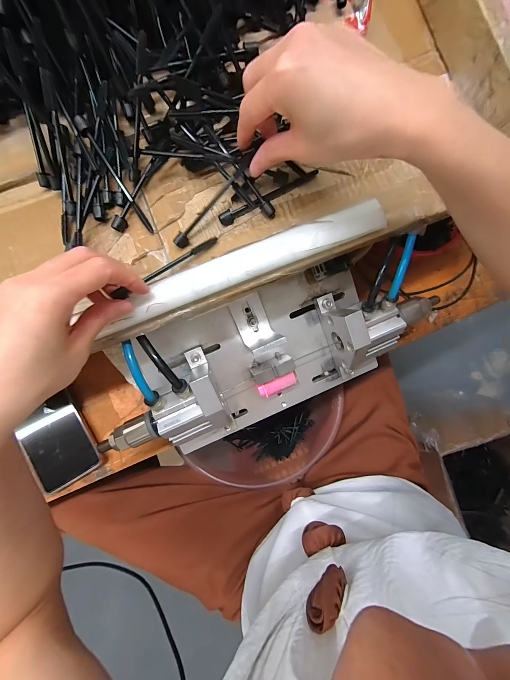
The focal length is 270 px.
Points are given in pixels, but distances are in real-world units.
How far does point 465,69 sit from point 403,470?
512 millimetres

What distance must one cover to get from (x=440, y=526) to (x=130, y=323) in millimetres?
472

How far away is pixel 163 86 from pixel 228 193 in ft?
0.316

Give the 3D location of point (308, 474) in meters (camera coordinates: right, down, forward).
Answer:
(0.101, 0.253, 0.513)

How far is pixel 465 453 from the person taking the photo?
0.798 m

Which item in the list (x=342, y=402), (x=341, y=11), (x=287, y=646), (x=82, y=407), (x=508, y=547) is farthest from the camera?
(x=508, y=547)

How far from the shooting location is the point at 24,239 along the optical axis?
0.242 meters

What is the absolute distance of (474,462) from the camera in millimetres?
782

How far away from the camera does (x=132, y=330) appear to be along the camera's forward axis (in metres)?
0.233

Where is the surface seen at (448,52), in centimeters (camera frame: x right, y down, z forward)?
(18.6, -27.7, 26.2)

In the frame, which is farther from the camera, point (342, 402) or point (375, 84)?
point (342, 402)

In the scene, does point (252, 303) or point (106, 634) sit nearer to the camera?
point (252, 303)

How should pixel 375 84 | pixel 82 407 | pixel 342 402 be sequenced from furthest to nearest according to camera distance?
pixel 342 402 → pixel 82 407 → pixel 375 84

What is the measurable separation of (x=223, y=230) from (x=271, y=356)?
0.160m

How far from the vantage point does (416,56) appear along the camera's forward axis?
274 millimetres

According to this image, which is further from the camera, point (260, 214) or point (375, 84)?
point (260, 214)

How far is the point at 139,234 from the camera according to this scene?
246mm

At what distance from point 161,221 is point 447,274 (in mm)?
397

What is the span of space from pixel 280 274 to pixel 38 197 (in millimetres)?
228

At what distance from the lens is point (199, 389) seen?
259mm

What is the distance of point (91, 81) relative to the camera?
0.224 m

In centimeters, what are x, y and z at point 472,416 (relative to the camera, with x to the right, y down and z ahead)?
(53.9, 18.9, 67.3)

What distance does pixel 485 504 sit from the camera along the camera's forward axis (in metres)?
0.755
